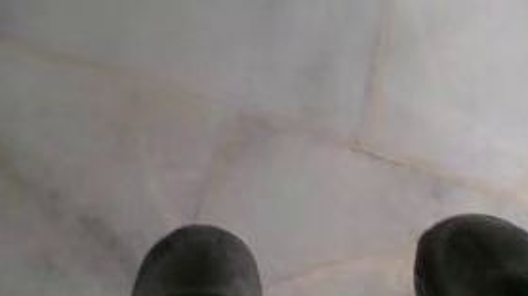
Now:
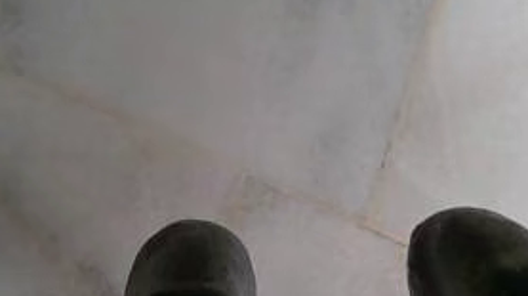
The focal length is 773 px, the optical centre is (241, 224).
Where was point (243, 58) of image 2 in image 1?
[221, 1]
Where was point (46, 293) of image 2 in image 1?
[50, 249]
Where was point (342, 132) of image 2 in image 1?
[326, 62]
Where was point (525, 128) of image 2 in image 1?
[500, 41]
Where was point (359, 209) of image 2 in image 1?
[351, 133]
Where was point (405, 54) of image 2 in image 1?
out of view
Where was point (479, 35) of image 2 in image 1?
out of view
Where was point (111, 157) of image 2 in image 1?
[102, 109]
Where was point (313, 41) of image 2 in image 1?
out of view
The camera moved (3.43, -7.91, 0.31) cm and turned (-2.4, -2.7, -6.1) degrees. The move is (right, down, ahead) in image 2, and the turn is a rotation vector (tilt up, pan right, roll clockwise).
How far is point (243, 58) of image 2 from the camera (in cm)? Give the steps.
Same point in image 1: (221, 1)
Lens distortion: small
Corrected for the turn = (221, 1) rotated by (2.4, 2.7, 6.1) degrees = (283, -34)
Shift in y = -34 − 58 = -92 px
Pixels from centre = -34 − 224 = -258 px
Depth = (focal length × move down − pixels from centre × move ahead) / shift = (773 × (-7.91) − (-258) × 0.31) / (-92) = (-6114.43 − (-79.98)) / (-92) = -6034.45 / (-92) = 65.6 cm
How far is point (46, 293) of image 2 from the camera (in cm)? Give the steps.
Same point in image 1: (50, 249)
Lens distortion: small
Corrected for the turn = (50, 249) rotated by (2.4, 2.7, 6.1) degrees = (88, 198)
Shift in y = 198 − 293 = -95 px
Pixels from centre = 198 − 224 = -26 px
Depth = (focal length × move down − pixels from centre × move ahead) / shift = (773 × (-7.91) − (-26) × 0.31) / (-95) = (-6114.43 − (-8.06)) / (-95) = -6106.37 / (-95) = 64.3 cm
